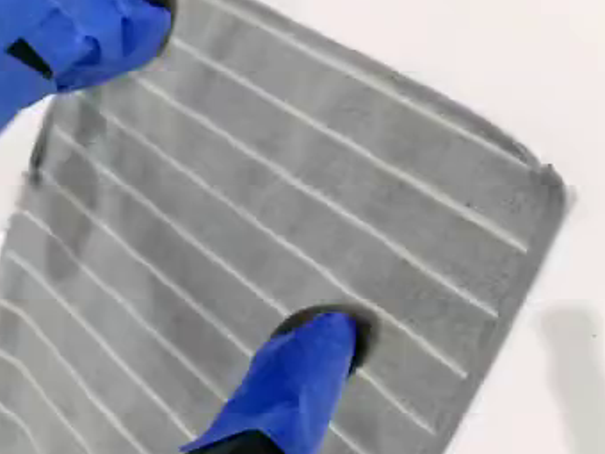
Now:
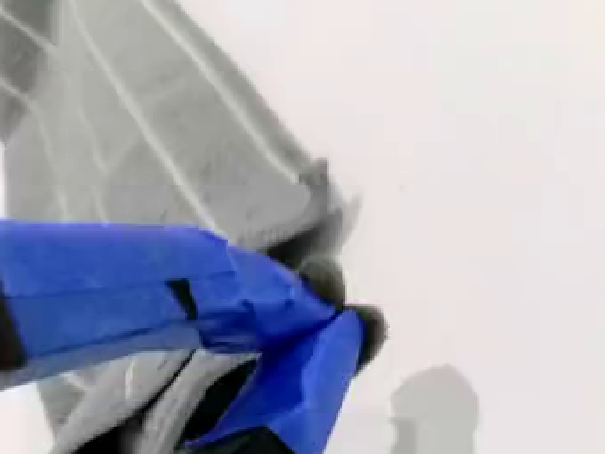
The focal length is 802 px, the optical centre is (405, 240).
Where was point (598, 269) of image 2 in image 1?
out of view
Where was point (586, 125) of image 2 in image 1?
out of view
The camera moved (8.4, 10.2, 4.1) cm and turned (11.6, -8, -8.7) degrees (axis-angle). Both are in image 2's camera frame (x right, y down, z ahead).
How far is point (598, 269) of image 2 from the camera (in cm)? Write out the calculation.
Same point in image 1: out of view, so can't triangulate
Depth: about 14.2 cm
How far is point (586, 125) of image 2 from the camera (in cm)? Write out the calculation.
Same point in image 1: out of view, so can't triangulate
Depth: about 15.6 cm
